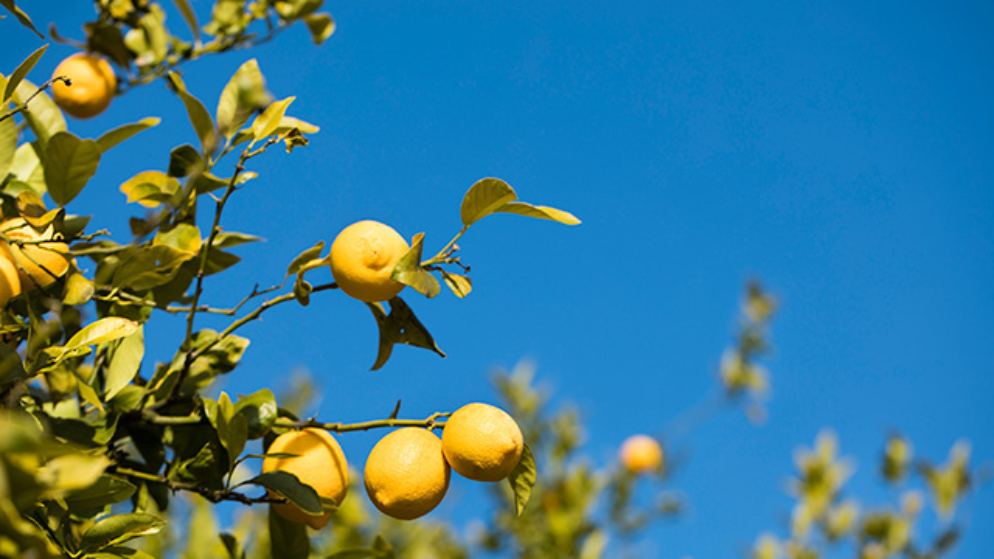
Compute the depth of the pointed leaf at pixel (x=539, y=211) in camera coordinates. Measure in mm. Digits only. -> 968
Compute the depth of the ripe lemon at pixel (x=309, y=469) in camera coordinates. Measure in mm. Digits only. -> 990
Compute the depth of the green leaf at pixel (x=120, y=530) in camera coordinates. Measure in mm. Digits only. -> 853
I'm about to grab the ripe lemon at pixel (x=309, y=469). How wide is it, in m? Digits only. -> 0.066
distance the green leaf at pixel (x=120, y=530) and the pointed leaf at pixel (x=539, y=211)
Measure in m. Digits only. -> 0.384
